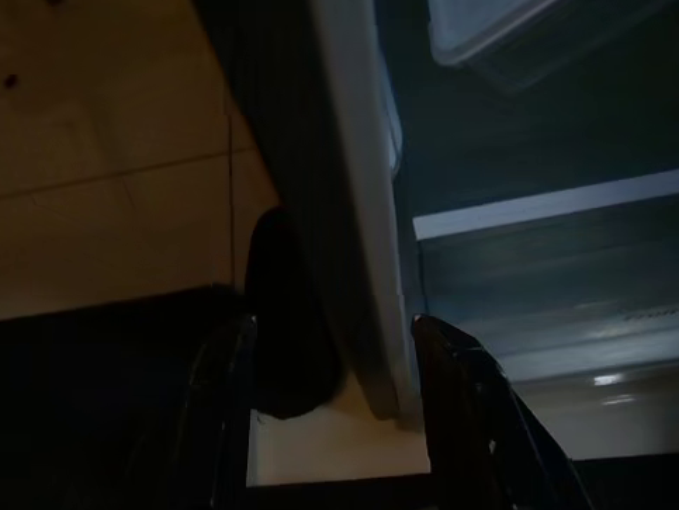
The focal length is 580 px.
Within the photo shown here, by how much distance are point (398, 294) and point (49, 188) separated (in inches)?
26.50

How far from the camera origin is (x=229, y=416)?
0.080m

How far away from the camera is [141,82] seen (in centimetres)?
82.5

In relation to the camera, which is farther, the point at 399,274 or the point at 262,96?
the point at 399,274

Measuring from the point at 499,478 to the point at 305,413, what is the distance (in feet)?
1.680

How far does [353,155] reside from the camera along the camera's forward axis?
0.533ft

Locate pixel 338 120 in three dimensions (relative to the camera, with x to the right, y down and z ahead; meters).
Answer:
(-0.001, -0.035, 0.149)

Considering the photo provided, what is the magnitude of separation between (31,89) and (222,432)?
3.100 feet

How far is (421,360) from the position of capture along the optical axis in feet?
0.345

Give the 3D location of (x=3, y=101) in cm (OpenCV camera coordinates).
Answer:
(-51.6, -23.6, 85.1)

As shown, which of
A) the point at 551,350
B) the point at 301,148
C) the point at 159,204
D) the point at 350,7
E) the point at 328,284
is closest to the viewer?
the point at 350,7

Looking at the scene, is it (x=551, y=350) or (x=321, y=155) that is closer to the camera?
(x=321, y=155)

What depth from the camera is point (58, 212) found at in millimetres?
759

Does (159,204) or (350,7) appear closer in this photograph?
(350,7)

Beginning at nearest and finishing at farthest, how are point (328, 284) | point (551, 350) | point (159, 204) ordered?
point (328, 284) < point (551, 350) < point (159, 204)

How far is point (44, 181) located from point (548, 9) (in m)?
0.733

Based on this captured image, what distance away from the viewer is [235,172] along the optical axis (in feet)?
2.444

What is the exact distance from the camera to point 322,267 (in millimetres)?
228

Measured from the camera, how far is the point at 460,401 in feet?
0.271

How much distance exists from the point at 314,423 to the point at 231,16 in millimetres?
489

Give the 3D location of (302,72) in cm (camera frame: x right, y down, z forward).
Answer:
(-0.9, -4.2, 13.2)

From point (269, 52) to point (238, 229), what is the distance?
59.0 cm

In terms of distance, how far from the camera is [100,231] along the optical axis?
2.428ft
